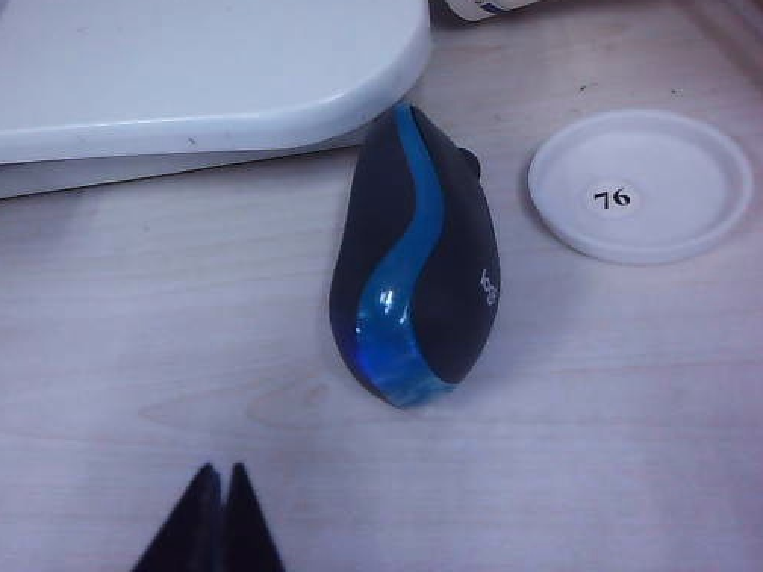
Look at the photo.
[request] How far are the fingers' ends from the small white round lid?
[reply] 197 millimeters
